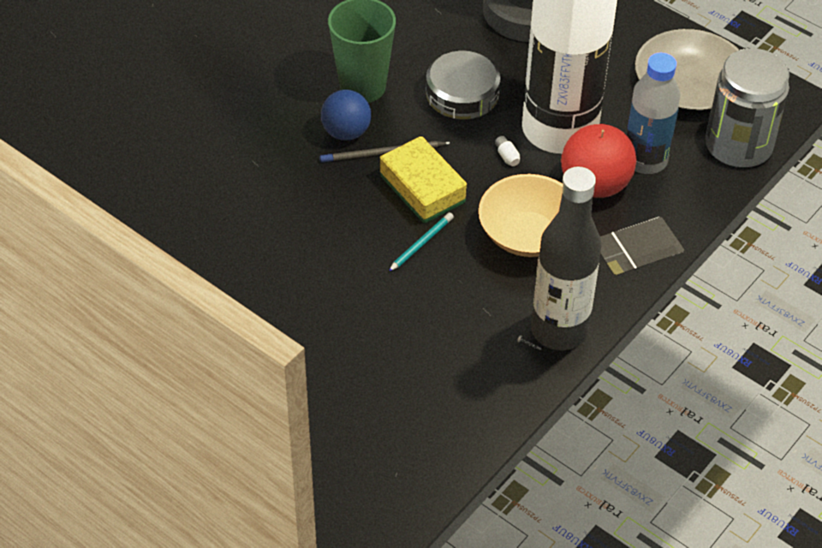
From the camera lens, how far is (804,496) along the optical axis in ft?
8.58

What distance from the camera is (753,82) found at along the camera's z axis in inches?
72.95

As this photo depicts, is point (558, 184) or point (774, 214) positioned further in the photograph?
point (774, 214)

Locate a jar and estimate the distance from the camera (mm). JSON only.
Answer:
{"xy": [747, 108], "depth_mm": 1858}

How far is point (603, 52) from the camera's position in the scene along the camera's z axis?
1.84 m

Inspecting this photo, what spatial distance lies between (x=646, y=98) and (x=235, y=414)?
2.512 ft

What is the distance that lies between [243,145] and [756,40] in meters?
1.58

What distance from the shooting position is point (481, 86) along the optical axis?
1.96m

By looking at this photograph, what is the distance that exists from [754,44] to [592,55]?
1492 millimetres

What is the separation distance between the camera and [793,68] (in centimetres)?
320.2

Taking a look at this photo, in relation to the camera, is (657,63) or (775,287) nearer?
(657,63)

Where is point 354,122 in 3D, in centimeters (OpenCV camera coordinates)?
(-6.4, -17.0, 191.7)

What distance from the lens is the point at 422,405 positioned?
172.7 cm

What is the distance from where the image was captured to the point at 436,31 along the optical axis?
2.07m

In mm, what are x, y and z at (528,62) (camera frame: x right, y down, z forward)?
(130, -234, 1890)

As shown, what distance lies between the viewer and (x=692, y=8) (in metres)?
3.30

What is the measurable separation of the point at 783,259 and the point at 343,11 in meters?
1.22

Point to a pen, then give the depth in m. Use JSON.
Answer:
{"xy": [421, 241], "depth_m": 1.853}

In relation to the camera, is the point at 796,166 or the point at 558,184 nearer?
the point at 558,184
